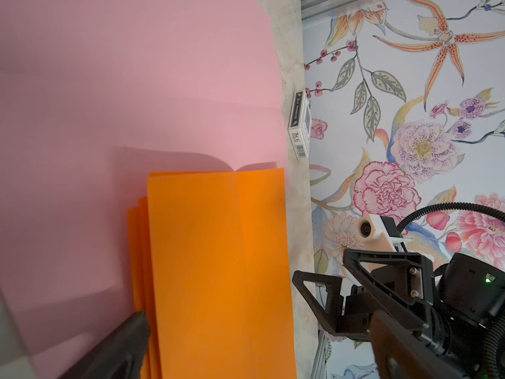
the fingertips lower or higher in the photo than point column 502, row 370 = higher
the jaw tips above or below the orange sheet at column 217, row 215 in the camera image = below
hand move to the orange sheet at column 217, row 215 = 0.029 metres to the left / 0.010 metres up / 0.067 metres forward
